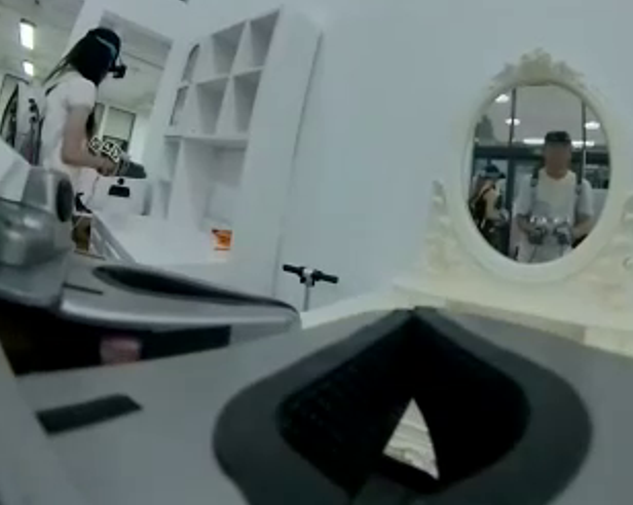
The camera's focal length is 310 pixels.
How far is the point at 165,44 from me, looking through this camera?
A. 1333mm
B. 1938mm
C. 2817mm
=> C. 2817mm
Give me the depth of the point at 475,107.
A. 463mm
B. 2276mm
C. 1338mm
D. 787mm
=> D. 787mm
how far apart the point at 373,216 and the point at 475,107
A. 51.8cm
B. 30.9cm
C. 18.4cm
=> A. 51.8cm
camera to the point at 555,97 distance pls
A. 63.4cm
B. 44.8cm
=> A. 63.4cm
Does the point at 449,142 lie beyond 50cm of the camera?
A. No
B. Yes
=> B. Yes
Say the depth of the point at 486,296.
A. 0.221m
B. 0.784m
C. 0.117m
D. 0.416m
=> B. 0.784m
